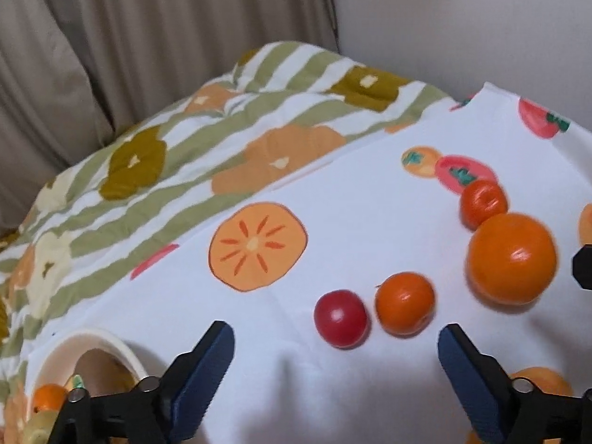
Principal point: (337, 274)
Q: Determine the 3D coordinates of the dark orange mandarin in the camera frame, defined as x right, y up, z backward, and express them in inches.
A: (4.1, 1.2, -7.3)
